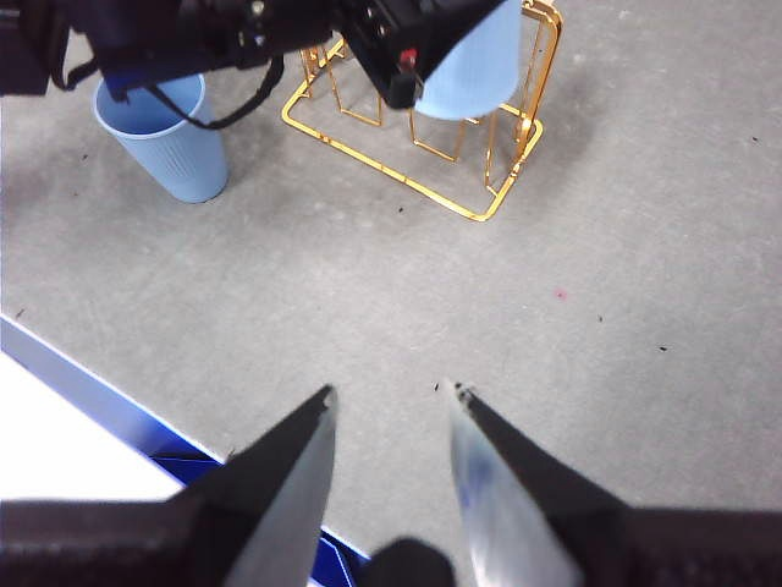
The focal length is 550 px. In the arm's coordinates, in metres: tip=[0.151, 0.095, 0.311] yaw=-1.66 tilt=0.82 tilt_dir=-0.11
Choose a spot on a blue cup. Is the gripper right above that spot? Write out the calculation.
Blue cup: pixel (180, 153)
Going straight down, the gripper lands at: (387, 516)
Offset right in the image ≈ -0.164 m
Offset up in the image ≈ 0.250 m
Image right, in the arm's axes = (cos(yaw), sin(yaw)) = (cos(-1.66), sin(-1.66)) = (-0.089, -0.996)
Image up, in the arm's axes = (-sin(yaw), cos(yaw)) = (0.996, -0.089)
Move = offset right × image right + offset up × image up = -0.164 × (-0.089, -0.996) + 0.250 × (0.996, -0.089) = (0.264, 0.141) m
Goal = tip + move = (0.151, 0.095) + (0.264, 0.141) = (0.415, 0.236) m
Length of the move = √(0.264² + 0.141²) = 0.299 m
Lined up (within 0.02 m)? 0.299 ≥ 0.02, so no
